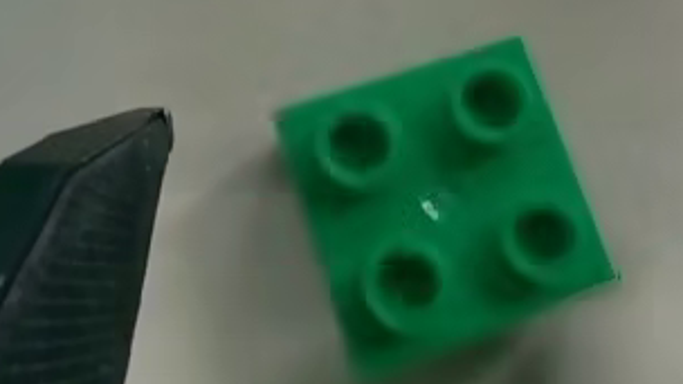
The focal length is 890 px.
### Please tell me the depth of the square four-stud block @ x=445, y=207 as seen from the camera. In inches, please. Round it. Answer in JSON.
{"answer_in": 4}

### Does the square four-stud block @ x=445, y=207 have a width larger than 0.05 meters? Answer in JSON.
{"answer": false}

